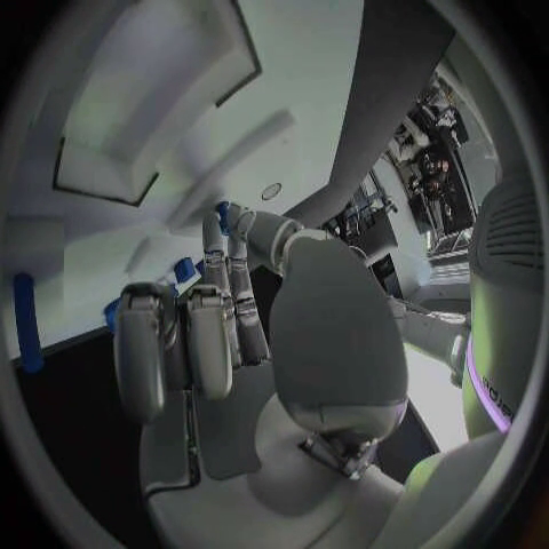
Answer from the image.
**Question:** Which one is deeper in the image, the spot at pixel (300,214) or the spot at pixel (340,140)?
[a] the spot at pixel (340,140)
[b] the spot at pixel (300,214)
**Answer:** b

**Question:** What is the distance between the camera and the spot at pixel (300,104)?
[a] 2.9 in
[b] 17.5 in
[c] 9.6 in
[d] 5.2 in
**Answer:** a

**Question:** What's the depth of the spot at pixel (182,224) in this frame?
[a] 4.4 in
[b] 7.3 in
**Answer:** a

